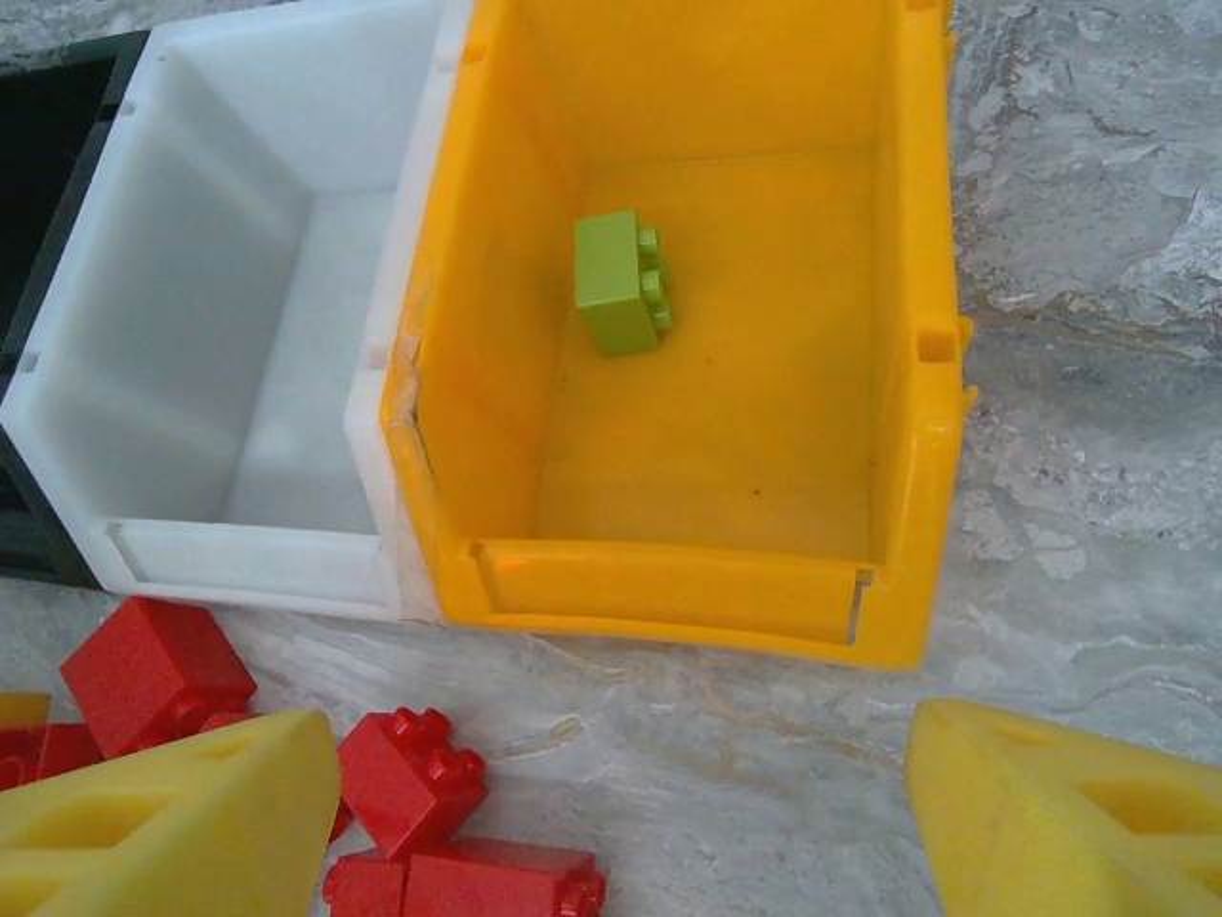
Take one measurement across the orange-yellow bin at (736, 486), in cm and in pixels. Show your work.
True size ≈ 12.3 cm
Edges: (410, 283), (967, 339)
Apparent size = √((967 − 410)² + (339 − 283)²) = 560 px
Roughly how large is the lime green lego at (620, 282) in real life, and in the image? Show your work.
True size ≈ 4.2 cm
Edges: (611, 215), (630, 353)
Apparent size = √((630 − 611)² + (353 − 215)²) = 139 px
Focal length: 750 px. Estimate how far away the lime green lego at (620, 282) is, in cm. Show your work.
Distance from the camera = focal length × true size ÷ apparent size = 750 × 4.2 ÷ 139 = 22.7 cm
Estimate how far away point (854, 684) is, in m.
0.197
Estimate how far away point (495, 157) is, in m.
0.199
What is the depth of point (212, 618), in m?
0.257
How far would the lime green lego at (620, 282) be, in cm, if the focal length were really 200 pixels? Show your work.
Distance from the camera = focal length × true size ÷ apparent size = 200 × 4.2 ÷ 139 = 6.0 cm
